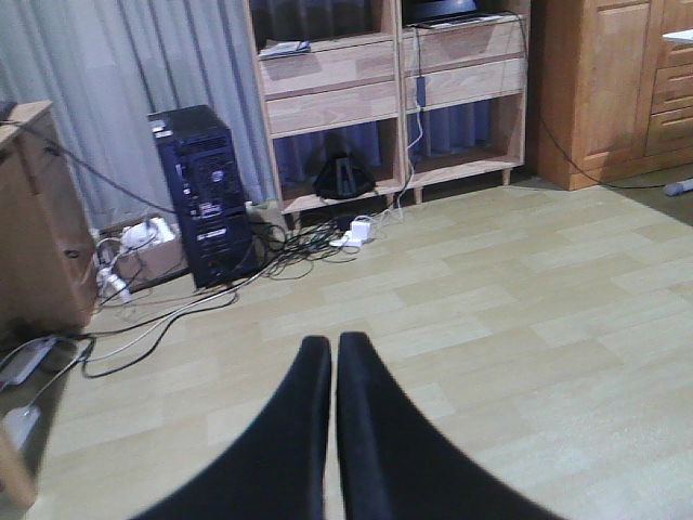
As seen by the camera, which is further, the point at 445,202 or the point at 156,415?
the point at 445,202

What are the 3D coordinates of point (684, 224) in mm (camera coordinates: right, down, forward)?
(1350, -46, 2067)

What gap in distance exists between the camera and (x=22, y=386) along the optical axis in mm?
1657

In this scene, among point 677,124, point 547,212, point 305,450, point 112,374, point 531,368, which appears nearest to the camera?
point 305,450

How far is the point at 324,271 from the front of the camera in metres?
2.076

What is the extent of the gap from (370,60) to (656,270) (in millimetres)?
1308

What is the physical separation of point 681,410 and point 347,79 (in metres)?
1.600

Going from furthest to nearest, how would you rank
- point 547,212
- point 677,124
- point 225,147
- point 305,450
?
point 677,124 → point 547,212 → point 225,147 → point 305,450

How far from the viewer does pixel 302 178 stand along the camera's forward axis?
2.694m

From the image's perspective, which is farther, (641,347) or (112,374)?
(112,374)

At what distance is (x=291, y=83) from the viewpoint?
7.057 ft

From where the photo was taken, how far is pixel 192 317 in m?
1.891

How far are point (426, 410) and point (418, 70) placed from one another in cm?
145.1

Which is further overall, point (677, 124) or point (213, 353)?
point (677, 124)

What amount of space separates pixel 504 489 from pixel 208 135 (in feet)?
6.098

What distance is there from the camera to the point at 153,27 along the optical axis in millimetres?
2305

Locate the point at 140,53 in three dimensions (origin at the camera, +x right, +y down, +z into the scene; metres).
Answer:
(-0.835, -0.792, 2.329)

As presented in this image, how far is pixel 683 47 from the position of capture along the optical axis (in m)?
2.344

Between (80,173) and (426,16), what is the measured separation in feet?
5.579

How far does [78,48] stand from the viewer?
2.268 meters

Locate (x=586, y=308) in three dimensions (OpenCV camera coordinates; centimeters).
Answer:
(78.3, 22.2, 166.5)

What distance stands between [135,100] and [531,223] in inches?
70.71

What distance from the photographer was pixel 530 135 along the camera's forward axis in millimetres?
2662
